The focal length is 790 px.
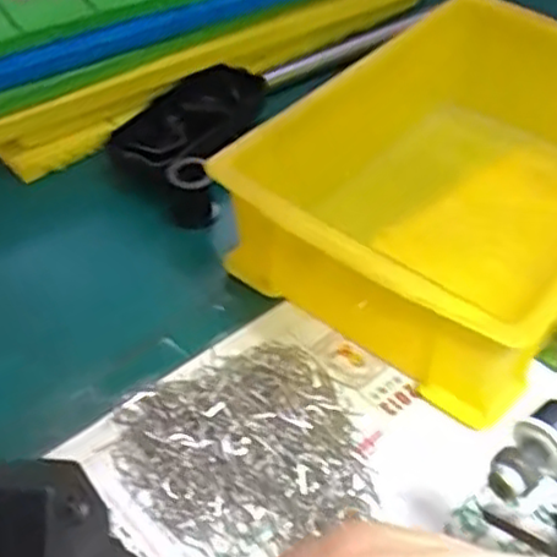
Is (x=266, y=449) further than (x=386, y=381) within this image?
No

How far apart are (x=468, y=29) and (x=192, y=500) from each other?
320mm

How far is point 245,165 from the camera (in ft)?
1.326

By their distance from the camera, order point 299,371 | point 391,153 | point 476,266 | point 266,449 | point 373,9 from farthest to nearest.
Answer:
1. point 373,9
2. point 391,153
3. point 476,266
4. point 299,371
5. point 266,449

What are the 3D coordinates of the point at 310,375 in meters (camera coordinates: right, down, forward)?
(0.016, 0.048, 0.386)

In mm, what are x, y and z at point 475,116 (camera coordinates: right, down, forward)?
(129, -105, 528)

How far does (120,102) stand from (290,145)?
5.60 inches

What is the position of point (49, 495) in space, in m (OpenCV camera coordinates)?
(-0.059, 0.056, 0.200)

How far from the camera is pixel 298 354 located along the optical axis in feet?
1.301

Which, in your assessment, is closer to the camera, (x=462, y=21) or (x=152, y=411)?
(x=152, y=411)

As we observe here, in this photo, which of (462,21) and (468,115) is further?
(468,115)

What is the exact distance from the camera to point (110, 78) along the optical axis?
499 mm

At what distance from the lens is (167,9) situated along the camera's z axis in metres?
0.506

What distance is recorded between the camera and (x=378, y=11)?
0.607 m

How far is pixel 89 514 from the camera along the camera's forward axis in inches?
8.42

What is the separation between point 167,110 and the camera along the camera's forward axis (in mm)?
517

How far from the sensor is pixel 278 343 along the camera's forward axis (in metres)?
0.406

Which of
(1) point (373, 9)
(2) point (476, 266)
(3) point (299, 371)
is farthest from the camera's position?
(1) point (373, 9)

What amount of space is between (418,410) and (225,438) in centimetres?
9.6

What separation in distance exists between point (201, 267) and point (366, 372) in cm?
14.7

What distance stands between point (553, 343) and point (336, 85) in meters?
0.180

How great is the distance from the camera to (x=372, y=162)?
1.678 ft

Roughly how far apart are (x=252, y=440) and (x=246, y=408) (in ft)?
0.061
